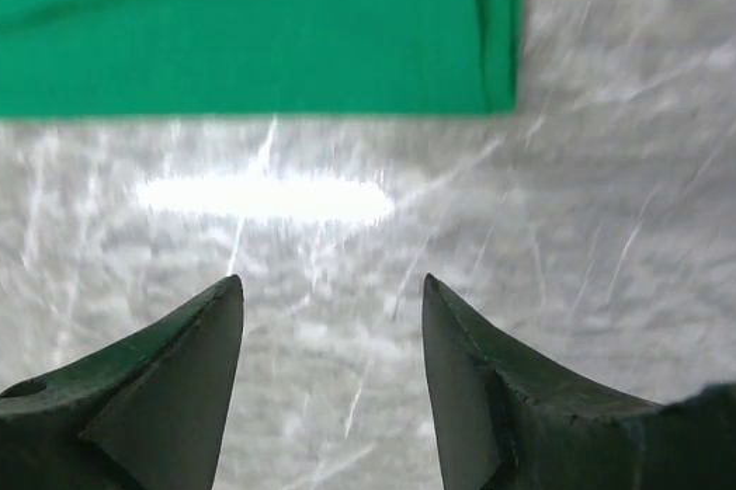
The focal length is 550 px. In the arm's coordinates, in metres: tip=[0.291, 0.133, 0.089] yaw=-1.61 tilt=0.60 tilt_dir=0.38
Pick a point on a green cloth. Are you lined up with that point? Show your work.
Green cloth: pixel (44, 2)
Spot straight below the gripper: (392, 207)
Gap right in the picture ≈ -0.148 m
Gap up in the picture ≈ 0.080 m
Picture right, in the arm's axes = (cos(yaw), sin(yaw)) = (cos(-1.61), sin(-1.61)) = (-0.039, -0.999)
Picture up, in the arm's axes = (-sin(yaw), cos(yaw)) = (0.999, -0.039)
Move = gap right × picture right + gap up × picture up = -0.148 × (-0.039, -0.999) + 0.080 × (0.999, -0.039) = (0.086, 0.145) m
Goal = tip + move = (0.291, 0.133) + (0.086, 0.145) = (0.377, 0.278) m
Length of the move = √(0.086² + 0.145²) = 0.169 m
Lined up (within 0.02 m)? 0.169 ≥ 0.02, so no
